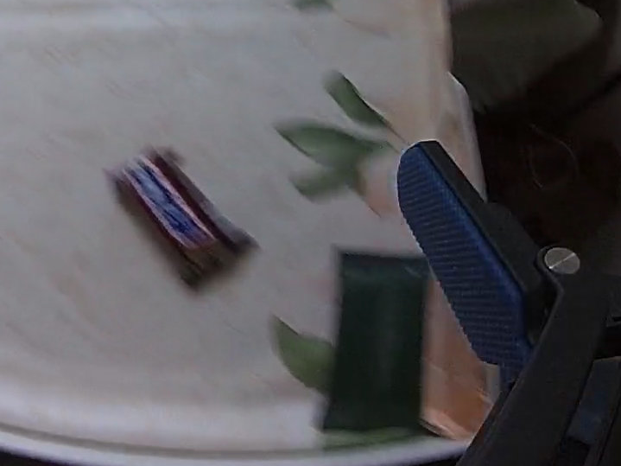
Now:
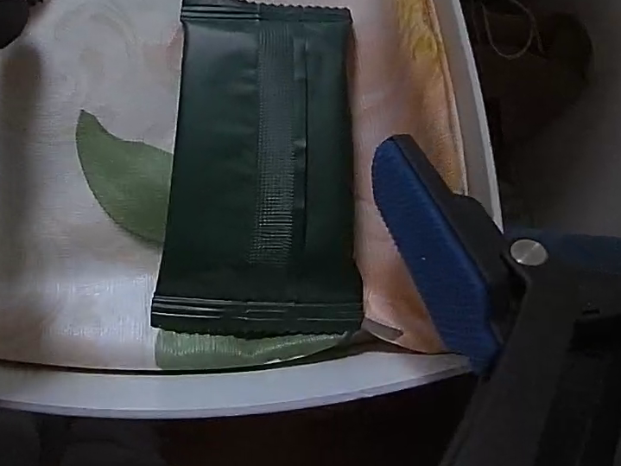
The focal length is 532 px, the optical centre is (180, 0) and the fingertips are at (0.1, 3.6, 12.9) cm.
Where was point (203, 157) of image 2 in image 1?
[352, 346]
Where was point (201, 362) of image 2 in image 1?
[343, 447]
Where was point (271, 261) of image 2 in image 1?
[383, 396]
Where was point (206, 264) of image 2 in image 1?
[350, 399]
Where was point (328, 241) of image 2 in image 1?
[412, 385]
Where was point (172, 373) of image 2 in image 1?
[328, 453]
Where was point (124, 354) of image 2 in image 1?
[302, 445]
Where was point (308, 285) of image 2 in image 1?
[400, 406]
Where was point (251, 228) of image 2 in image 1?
[374, 380]
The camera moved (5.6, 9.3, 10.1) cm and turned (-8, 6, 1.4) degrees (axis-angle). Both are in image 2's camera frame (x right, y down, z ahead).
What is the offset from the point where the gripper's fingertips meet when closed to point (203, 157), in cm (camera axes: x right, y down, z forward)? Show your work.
Same point in image 1: (352, 346)
Lens distortion: too large to triangulate
Estimated depth ≈ 13.9 cm
Right of the camera = (x − centre x) × depth ÷ focal length = (203 − 180) × 13.9 ÷ 532 = 0.6 cm
Down from the camera = (y − centre y) × depth ÷ focal length = (157 − 0) × 13.9 ÷ 532 = 4.1 cm
From the fingertips = (right, down, depth) − fingertips = (0.6, 4.1, 13.9) − (0.1, 3.6, 12.9) = (0.5, 0.5, 1.0) cm
Between the fingers? maybe
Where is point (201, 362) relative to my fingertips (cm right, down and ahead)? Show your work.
Same point in image 1: (343, 447)
Lens distortion: too large to triangulate
Estimated depth ≈ 11.2 cm
Right of the camera ≈ 0.5 cm
Down from the camera ≈ 9.2 cm
From the fingertips = (right, down, depth) − fingertips = (0.5, 9.2, 11.2) − (0.1, 3.6, 12.9) = (0.4, 5.6, -1.7) cm
Between the fingers? no
